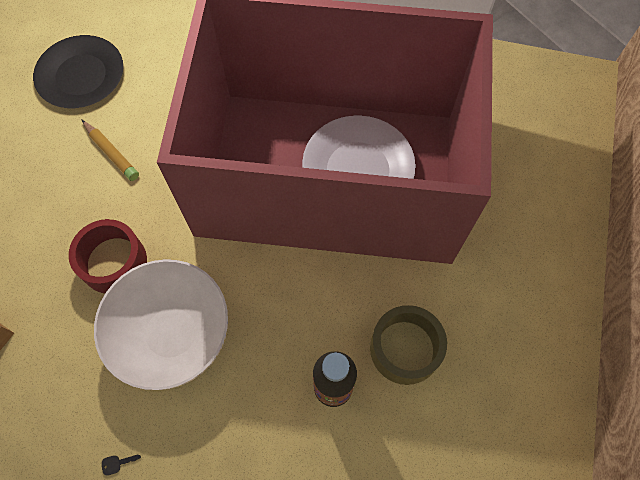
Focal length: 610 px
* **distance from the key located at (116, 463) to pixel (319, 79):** 60 cm
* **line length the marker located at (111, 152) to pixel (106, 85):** 13 cm
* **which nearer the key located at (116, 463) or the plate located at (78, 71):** The key
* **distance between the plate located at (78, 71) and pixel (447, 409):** 78 cm
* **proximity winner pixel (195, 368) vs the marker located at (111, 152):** Pixel (195, 368)
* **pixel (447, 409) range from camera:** 81 cm
